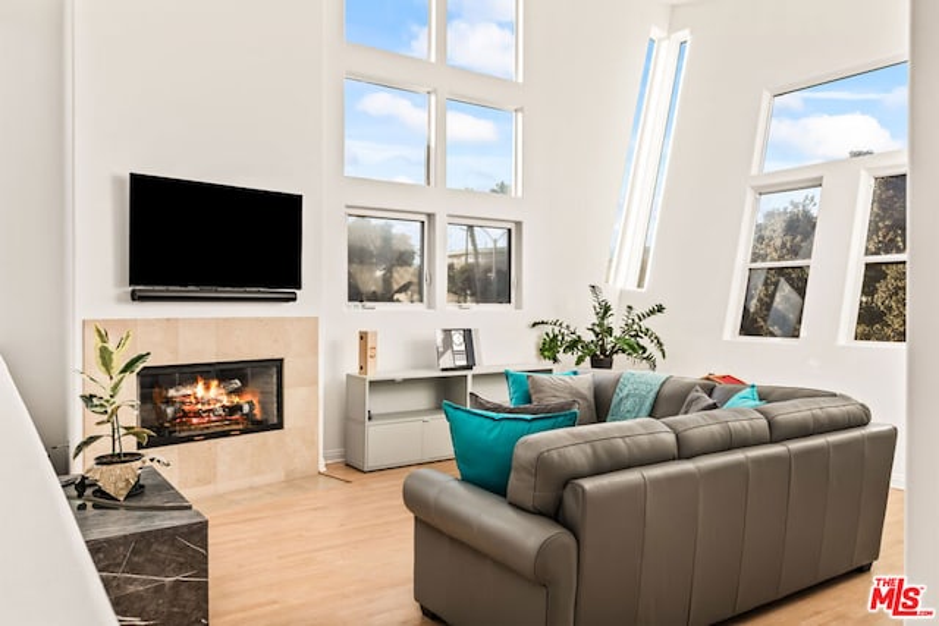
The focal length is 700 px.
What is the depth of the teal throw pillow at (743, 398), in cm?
340.2
